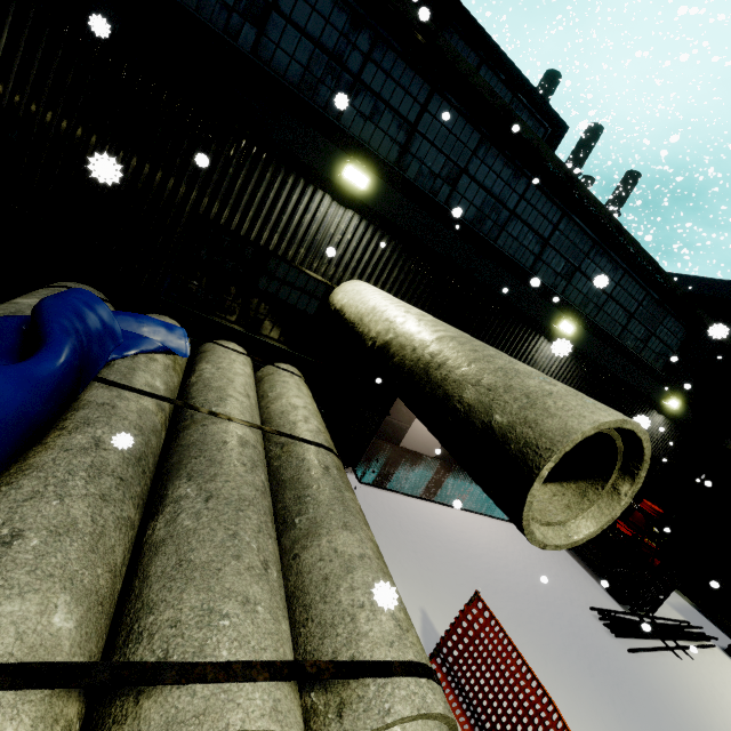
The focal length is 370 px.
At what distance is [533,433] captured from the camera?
236 cm

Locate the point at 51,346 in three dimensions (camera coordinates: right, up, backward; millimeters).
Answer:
(-2155, 130, -2512)

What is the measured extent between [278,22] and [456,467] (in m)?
11.7

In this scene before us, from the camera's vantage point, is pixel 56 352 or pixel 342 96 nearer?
pixel 56 352

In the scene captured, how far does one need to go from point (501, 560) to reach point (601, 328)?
627 cm

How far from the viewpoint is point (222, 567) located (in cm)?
230

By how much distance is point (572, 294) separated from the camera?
8.92 metres

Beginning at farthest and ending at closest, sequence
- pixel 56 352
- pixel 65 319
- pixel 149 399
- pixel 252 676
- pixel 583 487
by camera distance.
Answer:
1. pixel 149 399
2. pixel 65 319
3. pixel 583 487
4. pixel 56 352
5. pixel 252 676

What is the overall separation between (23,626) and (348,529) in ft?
7.19

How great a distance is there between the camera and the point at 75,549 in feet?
6.51

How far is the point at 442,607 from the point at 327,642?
4.25 m

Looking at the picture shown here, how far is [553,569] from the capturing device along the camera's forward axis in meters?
9.11

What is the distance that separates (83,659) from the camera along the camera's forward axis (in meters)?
1.72

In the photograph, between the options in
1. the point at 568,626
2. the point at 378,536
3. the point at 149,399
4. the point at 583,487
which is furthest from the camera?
the point at 568,626

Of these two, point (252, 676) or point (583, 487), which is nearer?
point (252, 676)

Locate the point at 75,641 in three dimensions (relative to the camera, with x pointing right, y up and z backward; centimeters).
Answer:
(-136, -130, -172)

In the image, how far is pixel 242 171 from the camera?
5.67m

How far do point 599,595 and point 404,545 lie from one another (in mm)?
6001

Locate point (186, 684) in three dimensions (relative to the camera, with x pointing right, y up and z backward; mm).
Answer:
(-808, -1442, -1651)

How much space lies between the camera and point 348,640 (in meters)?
2.39

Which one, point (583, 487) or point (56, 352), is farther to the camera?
point (583, 487)

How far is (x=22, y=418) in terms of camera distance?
213 cm

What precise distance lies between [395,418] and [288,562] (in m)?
8.00
